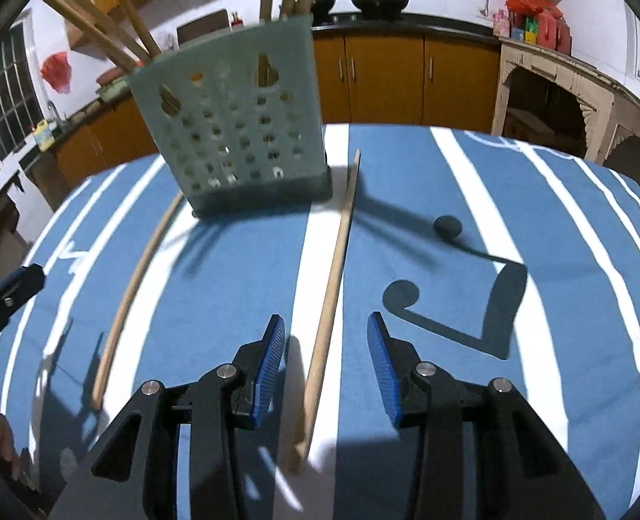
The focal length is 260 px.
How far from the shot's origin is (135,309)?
0.16m

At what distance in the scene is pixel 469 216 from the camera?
0.18 metres

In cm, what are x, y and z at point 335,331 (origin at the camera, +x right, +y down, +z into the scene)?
(0.8, 3.8, 13.8)

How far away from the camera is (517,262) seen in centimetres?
14.8

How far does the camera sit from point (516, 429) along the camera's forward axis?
0.156ft

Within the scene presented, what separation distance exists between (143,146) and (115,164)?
24.0 centimetres

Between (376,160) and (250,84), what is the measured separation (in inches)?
5.85

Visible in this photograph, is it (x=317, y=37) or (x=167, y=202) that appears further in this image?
(x=317, y=37)

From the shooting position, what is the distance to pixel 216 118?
14.8 centimetres

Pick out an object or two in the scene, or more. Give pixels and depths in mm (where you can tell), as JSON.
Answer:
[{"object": "pale wooden side table", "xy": [601, 116]}, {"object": "pale green perforated utensil holder", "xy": [234, 141], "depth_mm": 165}, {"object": "chopstick", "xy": [331, 293], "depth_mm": 151}]

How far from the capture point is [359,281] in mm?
157

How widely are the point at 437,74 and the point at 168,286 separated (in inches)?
54.37

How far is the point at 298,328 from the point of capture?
5.58 inches

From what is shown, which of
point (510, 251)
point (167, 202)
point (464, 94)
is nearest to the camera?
point (510, 251)

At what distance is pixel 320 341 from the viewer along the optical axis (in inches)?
5.25

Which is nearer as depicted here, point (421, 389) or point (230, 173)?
point (421, 389)

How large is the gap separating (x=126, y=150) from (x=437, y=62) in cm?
199.3

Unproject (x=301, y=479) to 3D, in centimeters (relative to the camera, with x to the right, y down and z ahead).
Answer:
(-0.9, 10.2, 9.0)
